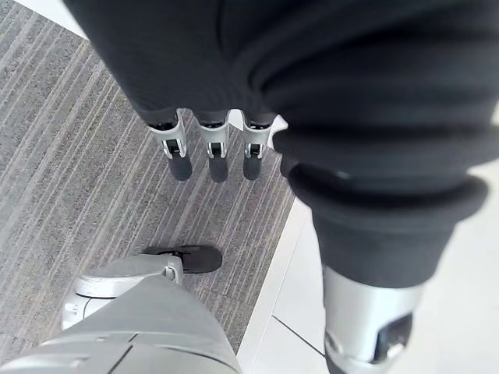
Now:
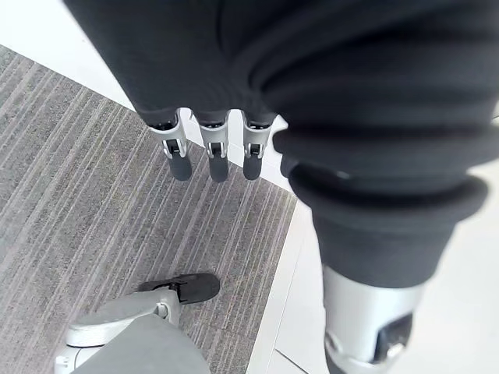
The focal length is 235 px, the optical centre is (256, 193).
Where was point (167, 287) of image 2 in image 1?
[170, 254]
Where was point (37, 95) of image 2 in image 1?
[36, 48]
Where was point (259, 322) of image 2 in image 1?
[258, 290]
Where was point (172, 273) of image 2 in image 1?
[175, 239]
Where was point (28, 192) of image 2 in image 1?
[30, 150]
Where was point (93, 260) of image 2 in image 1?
[98, 222]
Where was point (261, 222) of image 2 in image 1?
[266, 193]
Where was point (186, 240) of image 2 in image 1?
[190, 208]
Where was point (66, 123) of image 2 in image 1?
[67, 79]
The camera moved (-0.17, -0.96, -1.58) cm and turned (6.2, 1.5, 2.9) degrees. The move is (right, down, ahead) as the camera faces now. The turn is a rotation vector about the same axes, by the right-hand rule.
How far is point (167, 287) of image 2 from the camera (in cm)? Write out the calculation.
Same point in image 1: (170, 254)
Lens distortion: small
Corrected for the turn = (170, 254) rotated by (-6.2, -1.5, -2.9) degrees = (164, 288)
Shift in x = 164 − 167 = -3 px, too small to triangulate
Depth by eye ≈ 53.8 cm
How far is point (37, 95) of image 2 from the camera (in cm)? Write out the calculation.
Same point in image 1: (36, 48)
Lens distortion: small
Corrected for the turn = (36, 48) rotated by (-6.2, -1.5, -2.9) degrees = (31, 89)
Shift in x = 31 − 37 = -6 px, too small to triangulate
Depth by eye ≈ 52.7 cm
